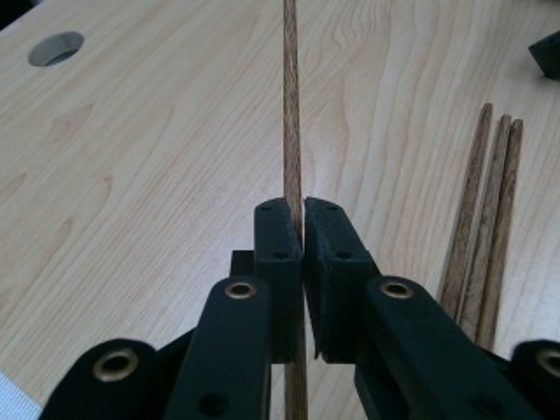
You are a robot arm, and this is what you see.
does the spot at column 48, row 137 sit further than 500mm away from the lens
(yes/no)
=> No.
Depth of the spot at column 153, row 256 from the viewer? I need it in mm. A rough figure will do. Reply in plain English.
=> Looks like 186mm.
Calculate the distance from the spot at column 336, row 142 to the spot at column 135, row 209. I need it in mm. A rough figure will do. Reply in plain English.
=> That's roughly 117mm.
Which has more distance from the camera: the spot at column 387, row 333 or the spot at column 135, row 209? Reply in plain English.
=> The more distant is the spot at column 135, row 209.
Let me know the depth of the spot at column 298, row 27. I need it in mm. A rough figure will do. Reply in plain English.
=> 282mm.
